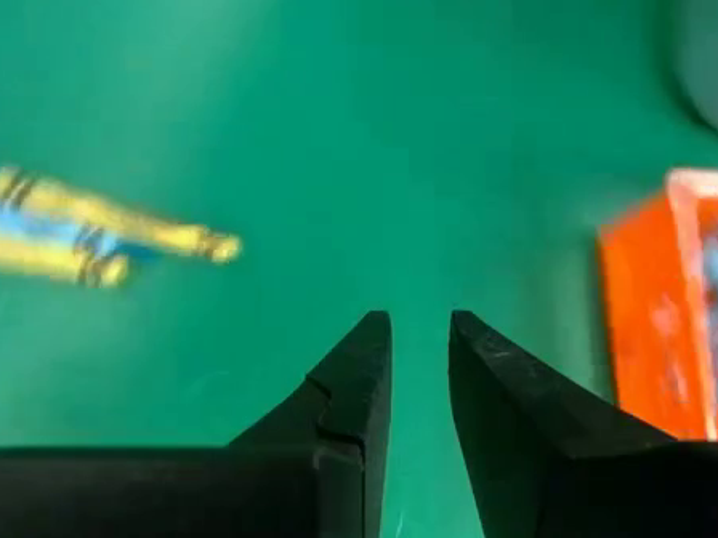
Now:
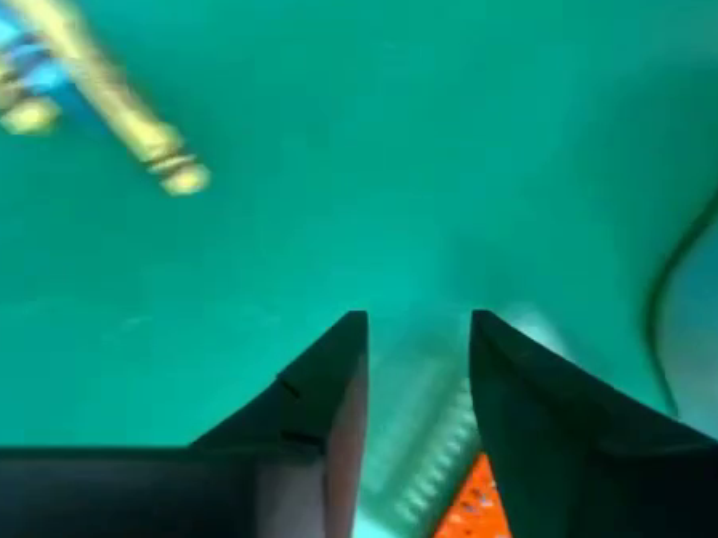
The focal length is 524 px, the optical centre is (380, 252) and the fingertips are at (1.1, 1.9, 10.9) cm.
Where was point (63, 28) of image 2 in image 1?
[97, 211]
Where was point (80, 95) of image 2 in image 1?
[131, 241]
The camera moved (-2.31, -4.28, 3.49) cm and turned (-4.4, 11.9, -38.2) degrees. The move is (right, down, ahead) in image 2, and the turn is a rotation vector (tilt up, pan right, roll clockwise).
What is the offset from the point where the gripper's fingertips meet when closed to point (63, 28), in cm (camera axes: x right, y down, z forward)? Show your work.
Match in image 1: (97, 211)
Lens distortion: small
With the camera's turn undone = (97, 211) rotated by (4.4, -11.9, 38.2) degrees = (56, -68)
Parallax in y = -68 - 28 = -96 px
Pixels from centre = -68 - 252 = -320 px
Depth = (focal length * move down - pixels from centre * move ahead) / parallax = (524 * (-4.28) - (-320) * 3.49) / (-96) = (-2242.72 - (-1116.8)) / (-96) = -1125.92 / (-96) = 11.7 cm
Right of the camera ~ -7.2 cm
Down from the camera ~ -5.1 cm
Offset = (right, down, depth) - fingertips = (-7.2, -5.1, 11.7) - (1.1, 1.9, 10.9) = (-8.3, -7.0, 0.8) cm
If I closed now, would that point be between the fingertips? no
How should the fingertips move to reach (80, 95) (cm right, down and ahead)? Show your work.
Match in image 1: (131, 241)
Lens distortion: small
With the camera's turn undone = (131, 241) rotated by (4.4, -11.9, 38.2) degrees = (70, -13)
Parallax in y = -13 - 95 = -108 px
Pixels from centre = -13 - 252 = -265 px
Depth = (focal length * move down - pixels from centre * move ahead) / parallax = (524 * (-4.28) - (-265) * 3.49) / (-108) = (-2242.72 - (-924.85)) / (-108) = -1317.87 / (-108) = 12.2 cm
Right of the camera = (x - centre x) * depth / focal length = (80 - 380) * 12.2 / 524 = -7.0 cm
Down from the camera = (y - centre y) * depth / focal length = (95 - 252) * 12.2 / 524 = -3.7 cm
Offset = (right, down, depth) - fingertips = (-7.0, -3.7, 12.2) - (1.1, 1.9, 10.9) = (-8.1, -5.6, 1.3) cm
If I closed now, would that point be between the fingertips? no
